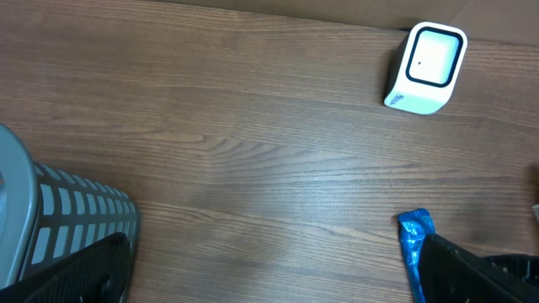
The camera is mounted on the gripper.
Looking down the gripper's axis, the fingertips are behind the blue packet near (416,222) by 27.1 cm.
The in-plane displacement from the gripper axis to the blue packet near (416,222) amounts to 23.2 cm to the right and 22.0 cm down.
